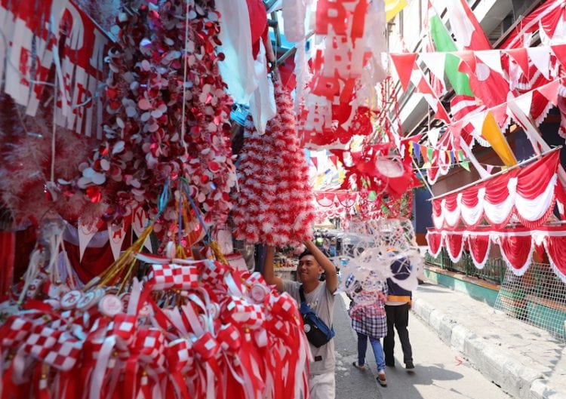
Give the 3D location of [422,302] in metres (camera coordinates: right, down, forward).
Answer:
(3.62, 2.66, 8.98)

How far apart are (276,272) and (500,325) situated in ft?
14.8

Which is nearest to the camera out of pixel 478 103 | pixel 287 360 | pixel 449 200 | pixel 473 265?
pixel 287 360

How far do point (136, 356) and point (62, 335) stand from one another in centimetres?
18

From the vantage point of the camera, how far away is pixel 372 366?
5.44 meters

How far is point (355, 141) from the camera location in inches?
228

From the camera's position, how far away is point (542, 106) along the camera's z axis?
5168 mm

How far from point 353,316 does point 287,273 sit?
269cm

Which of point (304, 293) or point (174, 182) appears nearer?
point (174, 182)

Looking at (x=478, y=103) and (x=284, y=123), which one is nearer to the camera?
(x=284, y=123)

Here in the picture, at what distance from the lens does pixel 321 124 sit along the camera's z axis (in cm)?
235

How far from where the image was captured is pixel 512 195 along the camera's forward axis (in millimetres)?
4934

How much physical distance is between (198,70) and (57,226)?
85cm

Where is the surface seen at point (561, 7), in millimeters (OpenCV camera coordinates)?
(3107, -2150, 3877)

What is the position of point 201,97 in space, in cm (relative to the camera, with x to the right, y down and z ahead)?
(-36, -45, 152)

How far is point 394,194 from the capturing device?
2.80 metres

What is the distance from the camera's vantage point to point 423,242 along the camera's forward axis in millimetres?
15883

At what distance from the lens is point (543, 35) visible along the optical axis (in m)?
4.17

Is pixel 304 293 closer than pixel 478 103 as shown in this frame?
Yes

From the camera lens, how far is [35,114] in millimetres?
1149

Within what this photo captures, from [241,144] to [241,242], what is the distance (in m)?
1.20

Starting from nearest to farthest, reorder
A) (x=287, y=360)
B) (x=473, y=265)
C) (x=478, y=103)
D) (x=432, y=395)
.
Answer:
(x=287, y=360), (x=432, y=395), (x=478, y=103), (x=473, y=265)

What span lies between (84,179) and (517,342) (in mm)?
6833
